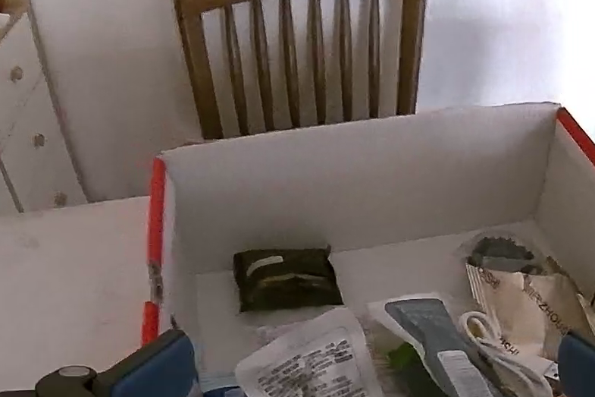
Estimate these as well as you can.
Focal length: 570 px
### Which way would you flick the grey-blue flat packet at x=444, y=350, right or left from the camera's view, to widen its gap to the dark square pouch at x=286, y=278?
right

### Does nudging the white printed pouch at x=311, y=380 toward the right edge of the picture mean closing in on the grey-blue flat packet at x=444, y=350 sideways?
yes

